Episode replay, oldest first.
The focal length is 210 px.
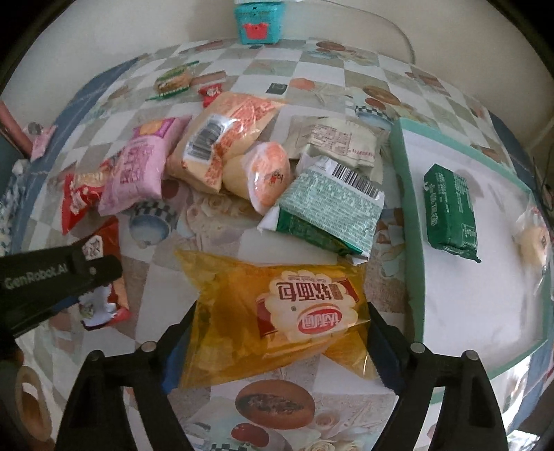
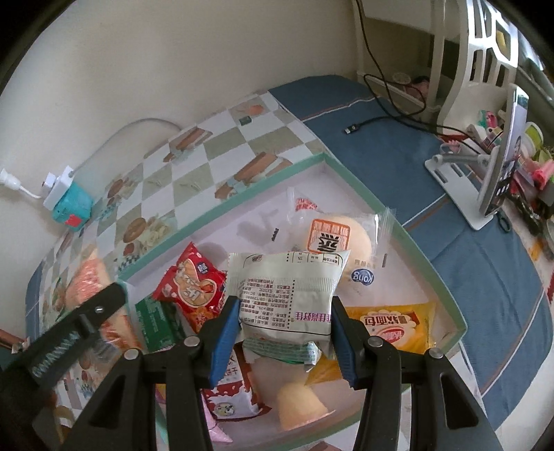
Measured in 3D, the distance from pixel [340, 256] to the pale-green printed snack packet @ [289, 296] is 3.7cm.
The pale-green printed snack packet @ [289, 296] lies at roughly 11.1cm from the camera.
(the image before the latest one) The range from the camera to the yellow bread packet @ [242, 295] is 8.8cm.
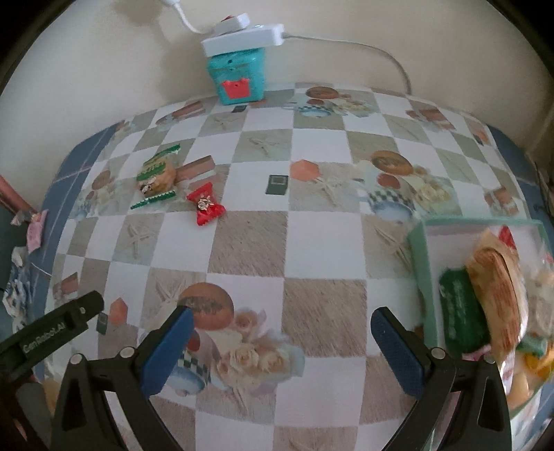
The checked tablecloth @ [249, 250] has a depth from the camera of 18.0cm.
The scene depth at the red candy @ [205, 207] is 18.6cm.
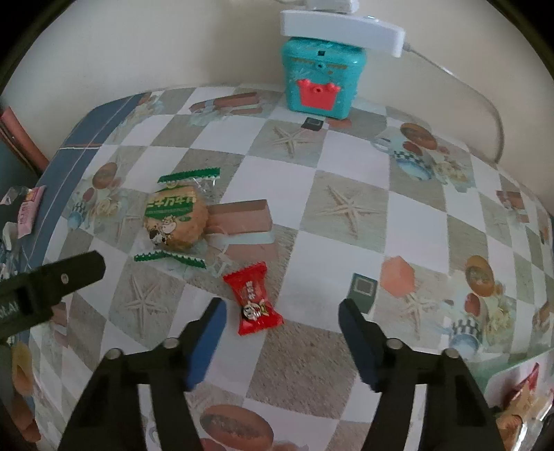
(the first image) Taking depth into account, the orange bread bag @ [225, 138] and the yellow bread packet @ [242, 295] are 10.8cm apart.
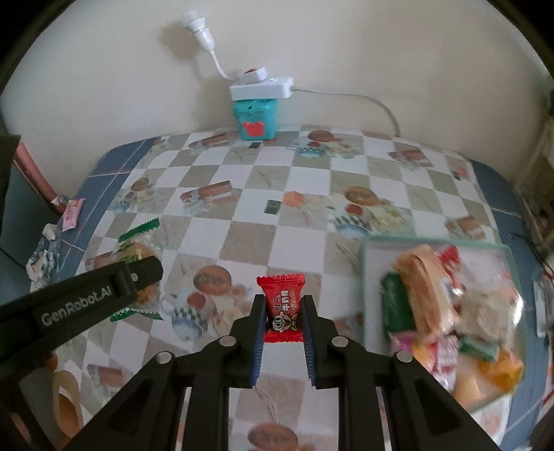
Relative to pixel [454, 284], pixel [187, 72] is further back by 14.7cm.
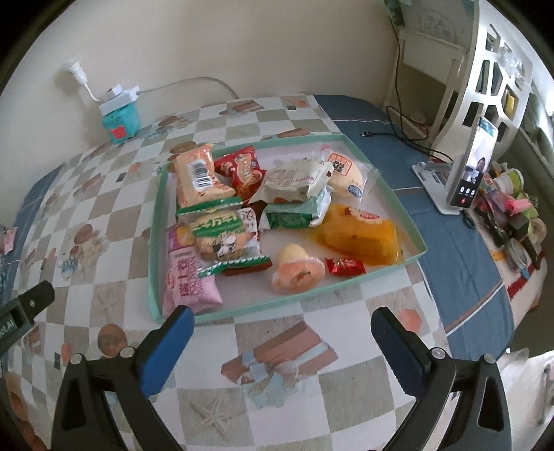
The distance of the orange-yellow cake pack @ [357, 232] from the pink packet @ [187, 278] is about 16.1cm.
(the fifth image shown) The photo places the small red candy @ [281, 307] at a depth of 10.7cm.
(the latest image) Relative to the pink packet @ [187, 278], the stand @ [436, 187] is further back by 12.4cm.
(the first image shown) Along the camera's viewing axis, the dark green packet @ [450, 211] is 12.3cm out.
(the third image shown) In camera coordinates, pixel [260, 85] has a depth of 25.6cm.
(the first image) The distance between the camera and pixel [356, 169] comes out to 14.4cm.
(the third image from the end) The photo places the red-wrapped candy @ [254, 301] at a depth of 12.2cm.
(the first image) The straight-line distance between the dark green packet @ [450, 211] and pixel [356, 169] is 8.2cm.
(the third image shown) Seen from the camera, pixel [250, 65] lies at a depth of 21.3cm.
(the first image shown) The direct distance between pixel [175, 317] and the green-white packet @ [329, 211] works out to 12.3cm.
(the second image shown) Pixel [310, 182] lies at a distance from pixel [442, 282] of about 17.2cm.
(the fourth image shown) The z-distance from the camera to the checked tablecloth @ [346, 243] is 15.0cm.
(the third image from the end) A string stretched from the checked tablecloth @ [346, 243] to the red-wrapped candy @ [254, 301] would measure 7.7cm.
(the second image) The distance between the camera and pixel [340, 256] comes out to 11.8cm.
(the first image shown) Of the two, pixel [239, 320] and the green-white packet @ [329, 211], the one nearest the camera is pixel [239, 320].
